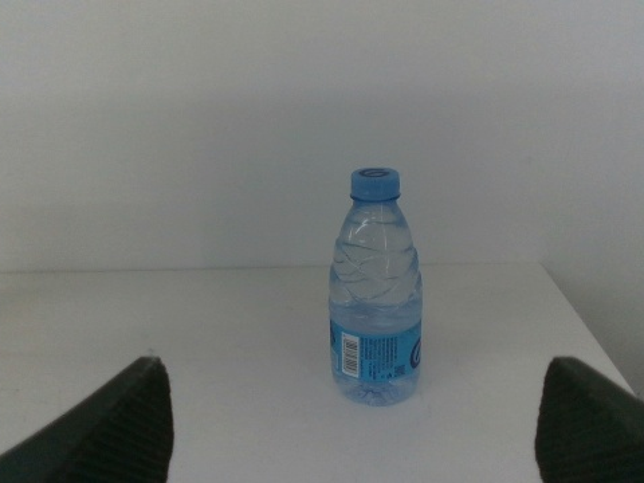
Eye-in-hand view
(1) Say the depth of the spot at pixel (x=471, y=413).
Options: 41.2 centimeters | 84.6 centimeters
Solution: 41.2 centimeters
(2) Which lies at a shorter distance from the camera: the spot at pixel (x=384, y=226) or the spot at pixel (x=601, y=283)?
Options: the spot at pixel (x=601, y=283) | the spot at pixel (x=384, y=226)
Solution: the spot at pixel (x=384, y=226)
(3) Depth of the spot at pixel (x=601, y=58) from the viewer?
Options: 27.1 centimeters | 55.5 centimeters
Solution: 55.5 centimeters
(4) Judge whether the spot at pixel (x=515, y=85) lies more than 140 centimeters away from the camera.
Options: Yes | No
Solution: No
(5) Between the spot at pixel (x=505, y=93) and the spot at pixel (x=246, y=97), how far is it?
Options: 24.2 centimeters | 36.3 centimeters
Solution: 24.2 centimeters
(6) Please estimate how far the spot at pixel (x=471, y=413) lies from the spot at pixel (x=601, y=58).
Options: 18.9 centimeters | 35.1 centimeters
Solution: 35.1 centimeters
